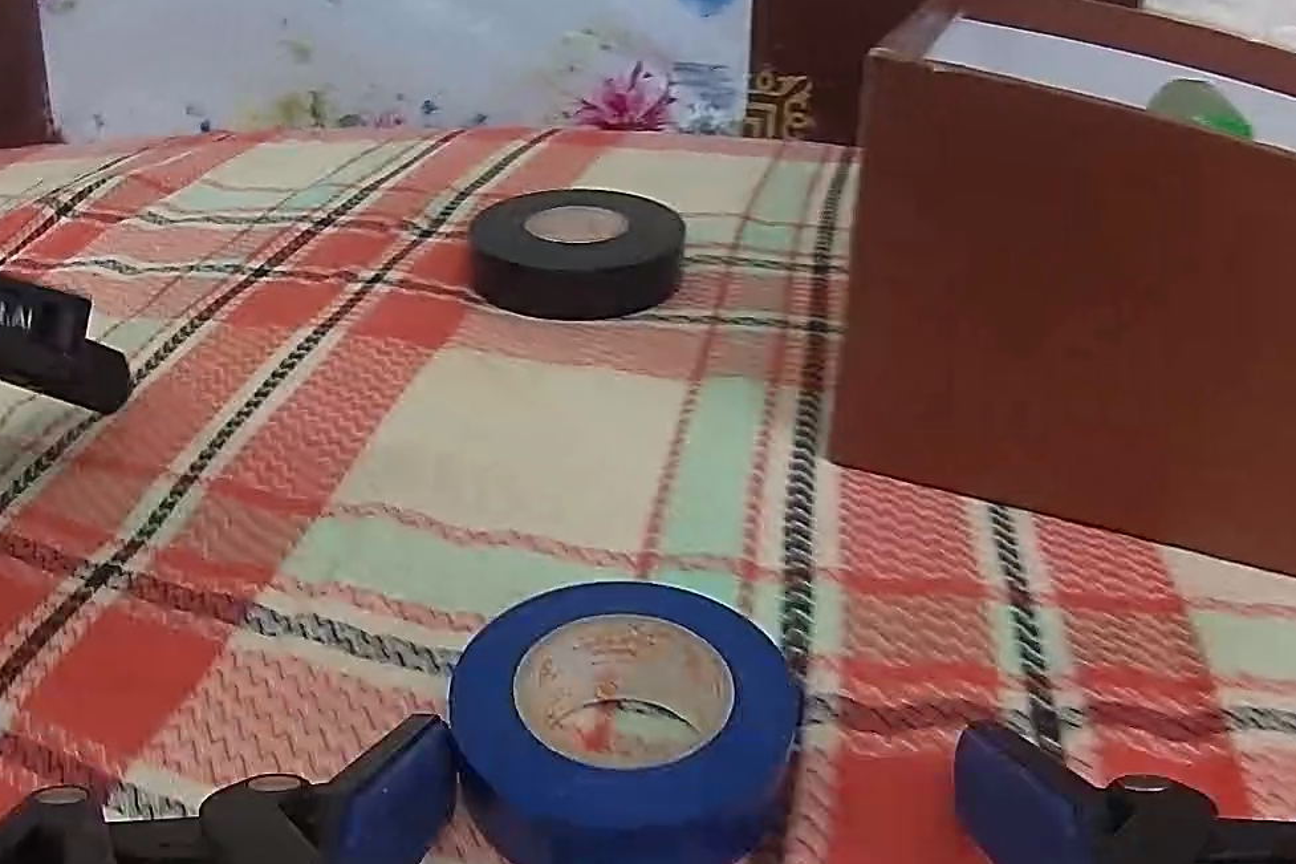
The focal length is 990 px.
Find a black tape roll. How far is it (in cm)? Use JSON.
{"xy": [573, 252], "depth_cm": 31.5}
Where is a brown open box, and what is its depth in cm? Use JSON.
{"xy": [1230, 360], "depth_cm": 19.8}
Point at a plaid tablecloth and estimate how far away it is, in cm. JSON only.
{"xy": [196, 491], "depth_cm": 21.9}
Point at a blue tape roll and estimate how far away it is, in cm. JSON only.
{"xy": [621, 729], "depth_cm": 14.5}
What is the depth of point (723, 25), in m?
0.478
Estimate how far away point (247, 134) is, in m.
0.492
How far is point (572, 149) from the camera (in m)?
0.452
